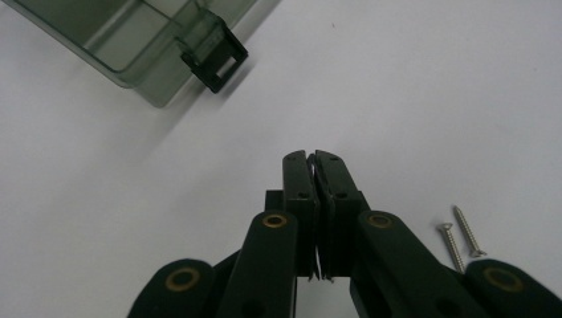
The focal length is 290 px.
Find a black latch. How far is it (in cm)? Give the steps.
Pixel: (215, 53)
Endpoints: (189, 28), (234, 72)
Size in pixels = √((234 − 189)² + (72 − 28)²) = 63 px
Real size ≈ 3.0 cm
Distance = focal length × real size ÷ size in pixels = 290 × 3.0 ÷ 63 = 13.8 cm
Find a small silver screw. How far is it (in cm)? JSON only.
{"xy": [476, 252], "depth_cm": 13.1}
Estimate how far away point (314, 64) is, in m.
0.157
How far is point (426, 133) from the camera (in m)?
0.147
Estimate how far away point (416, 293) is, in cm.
4.9
